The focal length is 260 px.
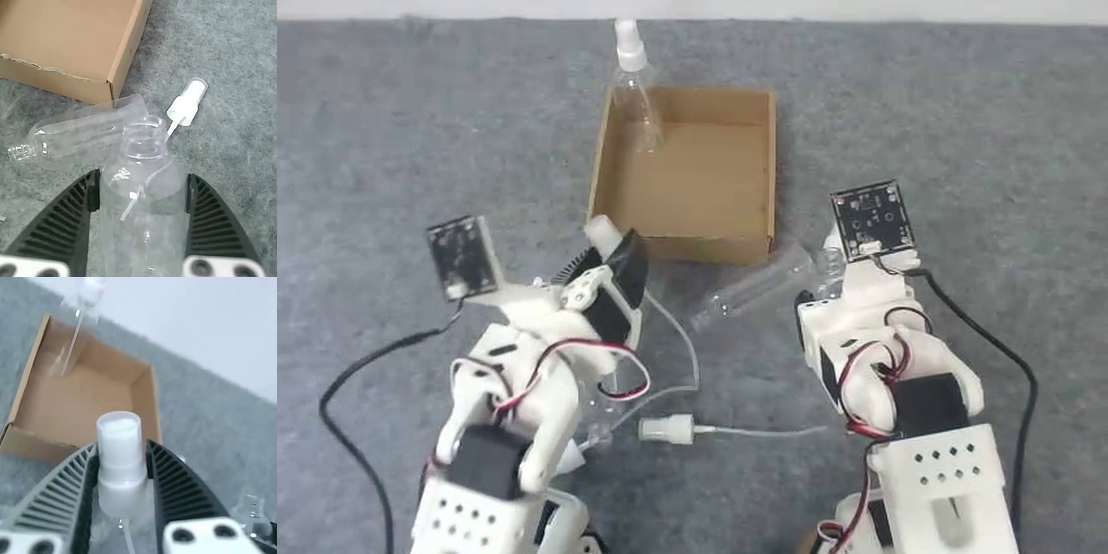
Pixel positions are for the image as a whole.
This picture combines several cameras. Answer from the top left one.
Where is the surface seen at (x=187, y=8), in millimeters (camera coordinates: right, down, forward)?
(54, -143, 287)

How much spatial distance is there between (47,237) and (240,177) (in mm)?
184

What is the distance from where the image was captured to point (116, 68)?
19.9cm

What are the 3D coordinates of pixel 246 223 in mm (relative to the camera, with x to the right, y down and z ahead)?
(90, 71, 218)

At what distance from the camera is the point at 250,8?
291mm

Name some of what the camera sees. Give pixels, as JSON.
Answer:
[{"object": "open bottle", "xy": [143, 156]}]

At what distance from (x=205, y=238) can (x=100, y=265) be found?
14.3 centimetres

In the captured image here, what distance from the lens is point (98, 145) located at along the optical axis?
22.3cm

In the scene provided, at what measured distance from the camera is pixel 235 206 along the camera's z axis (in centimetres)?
22.2

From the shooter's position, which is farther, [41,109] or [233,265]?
[41,109]

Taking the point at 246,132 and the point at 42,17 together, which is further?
the point at 42,17

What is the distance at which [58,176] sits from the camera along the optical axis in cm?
22.9

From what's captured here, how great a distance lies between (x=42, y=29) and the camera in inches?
10.77

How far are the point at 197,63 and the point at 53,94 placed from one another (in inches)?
5.75

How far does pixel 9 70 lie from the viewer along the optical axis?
226 mm

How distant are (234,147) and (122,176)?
0.477ft

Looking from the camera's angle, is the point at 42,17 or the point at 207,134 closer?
the point at 207,134

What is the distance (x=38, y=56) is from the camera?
0.263 m
